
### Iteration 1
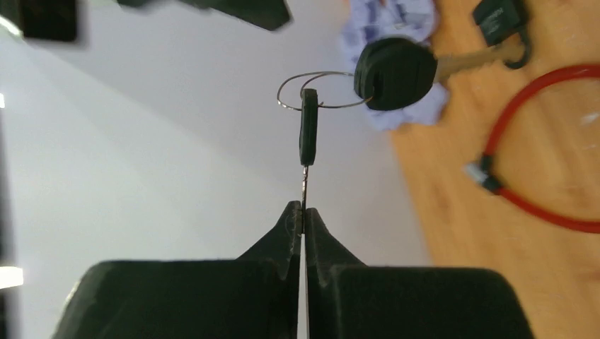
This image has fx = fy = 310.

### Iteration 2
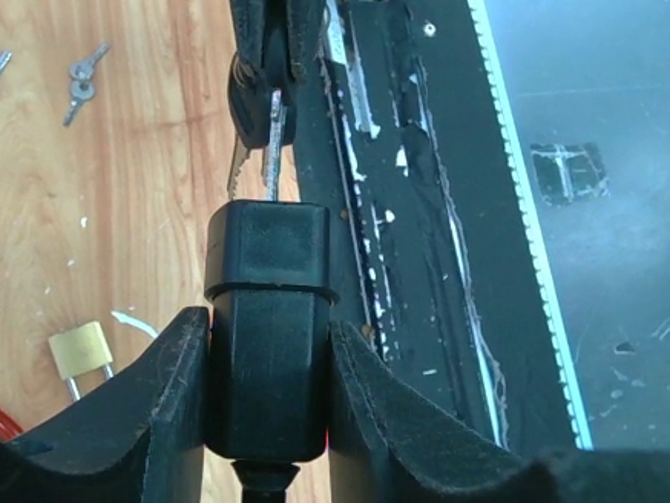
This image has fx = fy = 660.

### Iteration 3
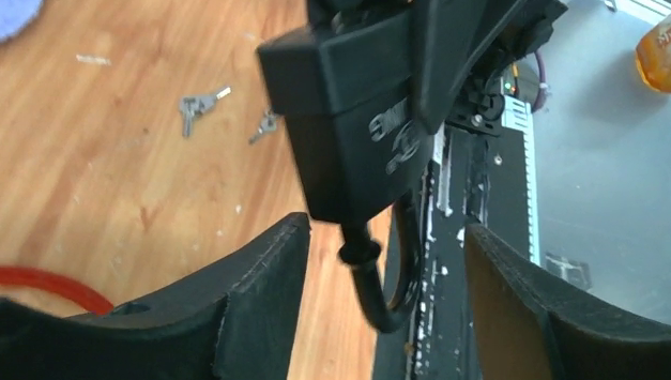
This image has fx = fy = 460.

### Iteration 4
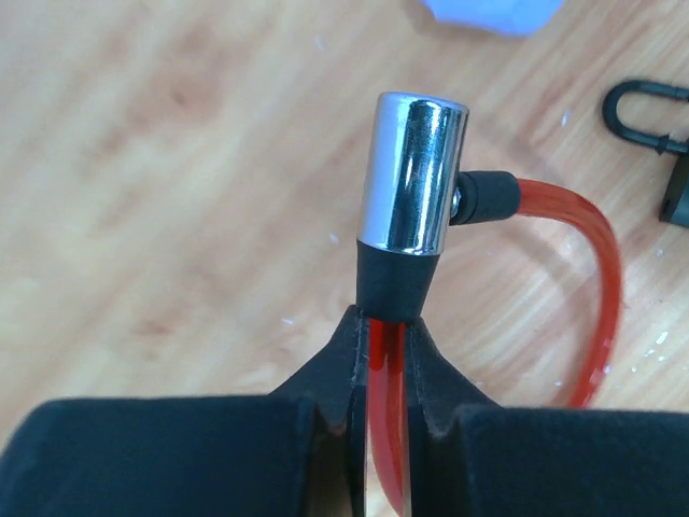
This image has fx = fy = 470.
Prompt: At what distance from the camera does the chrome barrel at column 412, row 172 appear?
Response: Roughly 4.4 inches.

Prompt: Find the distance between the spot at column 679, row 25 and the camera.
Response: Roughly 10.3 inches.

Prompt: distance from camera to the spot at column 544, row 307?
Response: Roughly 11.3 inches.

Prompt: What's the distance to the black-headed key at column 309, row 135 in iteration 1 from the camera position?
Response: Roughly 4.5 inches.

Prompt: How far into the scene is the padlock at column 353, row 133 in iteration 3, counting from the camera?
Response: Roughly 4.3 inches.

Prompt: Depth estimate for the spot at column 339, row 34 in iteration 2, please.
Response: Roughly 18.8 inches.

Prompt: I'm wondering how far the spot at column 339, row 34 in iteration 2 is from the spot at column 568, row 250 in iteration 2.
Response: Roughly 8.7 inches.

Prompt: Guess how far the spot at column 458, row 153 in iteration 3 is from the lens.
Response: Roughly 19.5 inches.

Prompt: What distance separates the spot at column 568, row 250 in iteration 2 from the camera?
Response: Roughly 18.7 inches.

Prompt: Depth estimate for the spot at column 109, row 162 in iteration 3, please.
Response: Roughly 15.6 inches.

